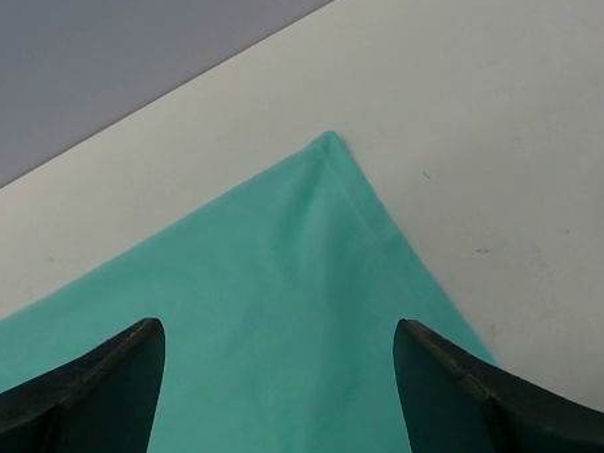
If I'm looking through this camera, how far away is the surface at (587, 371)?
About 263 mm.

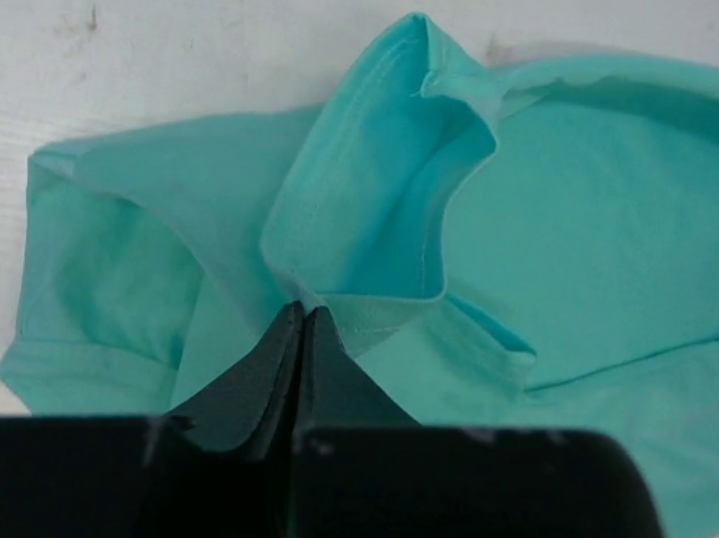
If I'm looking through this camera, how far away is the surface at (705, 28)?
About 333 mm.

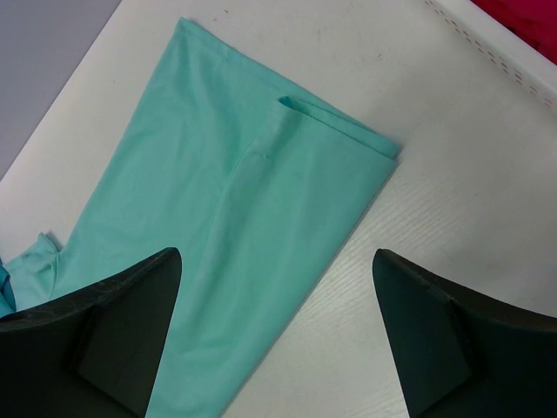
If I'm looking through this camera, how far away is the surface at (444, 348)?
About 83 mm.

